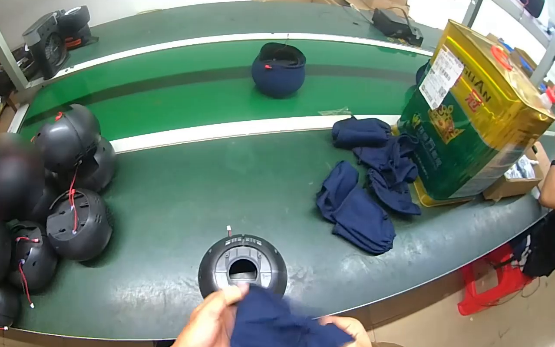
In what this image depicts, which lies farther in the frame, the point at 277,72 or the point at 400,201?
the point at 277,72

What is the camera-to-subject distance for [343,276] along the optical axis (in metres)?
0.443

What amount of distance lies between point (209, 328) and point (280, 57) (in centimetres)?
62.5

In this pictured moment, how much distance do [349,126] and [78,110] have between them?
542mm

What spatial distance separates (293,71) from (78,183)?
53.4cm

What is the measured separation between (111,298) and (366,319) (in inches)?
42.08

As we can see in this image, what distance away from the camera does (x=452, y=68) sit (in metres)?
0.413

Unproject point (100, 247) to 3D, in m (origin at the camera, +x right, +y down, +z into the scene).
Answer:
(-0.304, 0.125, 0.375)

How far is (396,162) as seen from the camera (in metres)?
0.539

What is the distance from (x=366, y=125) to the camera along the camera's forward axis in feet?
1.862

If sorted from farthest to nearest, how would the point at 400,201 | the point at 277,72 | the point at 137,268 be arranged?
the point at 277,72 > the point at 400,201 > the point at 137,268

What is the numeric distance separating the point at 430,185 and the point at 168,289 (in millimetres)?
574

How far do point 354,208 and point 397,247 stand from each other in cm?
13.6

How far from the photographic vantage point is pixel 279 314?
0.825 ft

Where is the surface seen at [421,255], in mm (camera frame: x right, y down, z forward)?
(313, 164, 489)

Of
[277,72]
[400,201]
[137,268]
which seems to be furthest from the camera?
[277,72]

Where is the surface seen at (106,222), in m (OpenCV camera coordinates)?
(-0.288, 0.080, 0.381)

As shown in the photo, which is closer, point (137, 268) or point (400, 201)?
point (137, 268)

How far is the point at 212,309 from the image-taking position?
25.4 cm

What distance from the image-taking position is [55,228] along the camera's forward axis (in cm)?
33.6

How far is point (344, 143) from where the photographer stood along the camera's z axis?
576mm

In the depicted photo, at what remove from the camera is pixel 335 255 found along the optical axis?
467 millimetres
